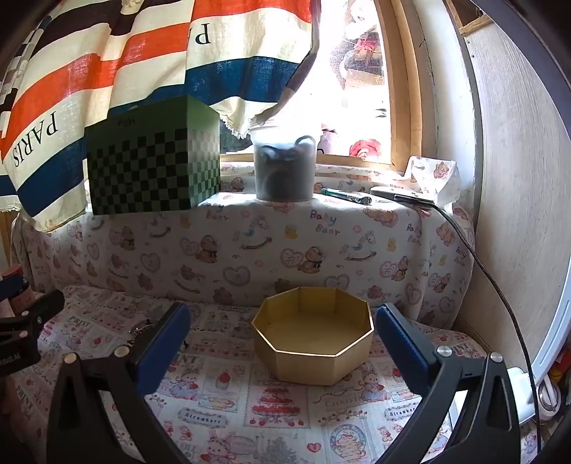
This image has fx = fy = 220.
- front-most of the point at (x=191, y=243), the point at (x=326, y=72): The point at (x=191, y=243).
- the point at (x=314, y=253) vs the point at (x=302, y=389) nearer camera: The point at (x=302, y=389).
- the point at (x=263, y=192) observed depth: 0.27 meters.
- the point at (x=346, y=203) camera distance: 0.27 meters.
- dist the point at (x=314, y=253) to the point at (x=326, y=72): 0.44 meters.
